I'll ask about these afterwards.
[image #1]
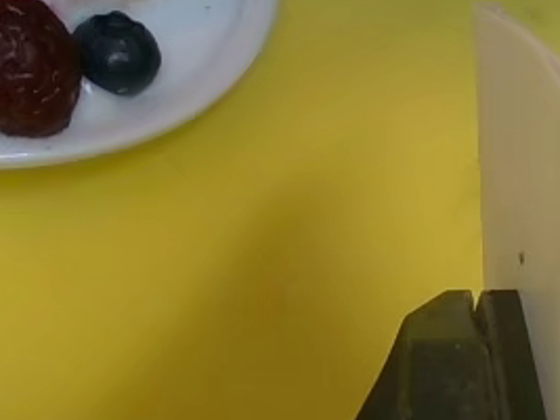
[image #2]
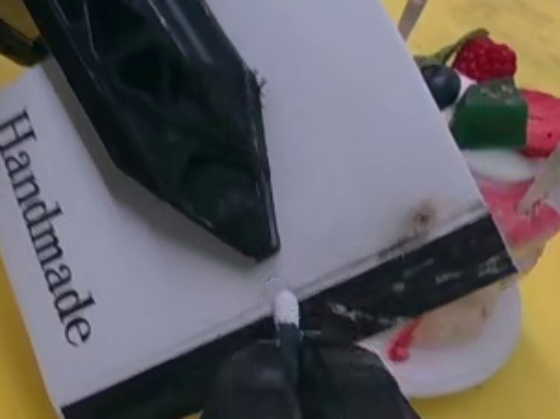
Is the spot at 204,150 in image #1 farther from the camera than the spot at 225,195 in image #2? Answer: Yes.
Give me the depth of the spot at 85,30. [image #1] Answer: Around 5.5 inches.
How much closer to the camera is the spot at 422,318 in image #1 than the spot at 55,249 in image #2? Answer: 2.0 inches.
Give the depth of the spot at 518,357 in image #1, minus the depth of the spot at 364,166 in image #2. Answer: -2.0 inches.
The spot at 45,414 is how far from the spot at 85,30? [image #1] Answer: Around 2.3 inches.
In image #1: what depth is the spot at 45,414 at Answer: Around 4.8 inches.
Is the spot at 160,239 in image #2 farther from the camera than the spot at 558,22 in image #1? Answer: No.
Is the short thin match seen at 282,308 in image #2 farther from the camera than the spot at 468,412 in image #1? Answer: Yes.
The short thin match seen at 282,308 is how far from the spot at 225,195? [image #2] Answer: Around 0.9 inches.
